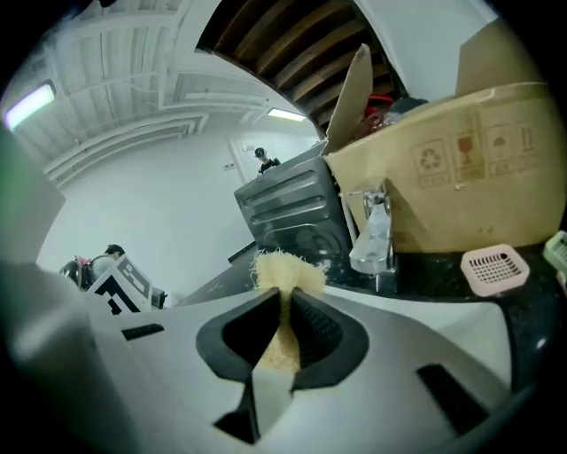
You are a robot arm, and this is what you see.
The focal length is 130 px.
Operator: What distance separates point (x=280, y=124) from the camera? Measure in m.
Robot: 2.86
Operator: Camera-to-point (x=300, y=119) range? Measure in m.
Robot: 2.55
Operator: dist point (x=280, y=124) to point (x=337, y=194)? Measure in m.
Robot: 3.38
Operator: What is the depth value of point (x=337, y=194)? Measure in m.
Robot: 0.44
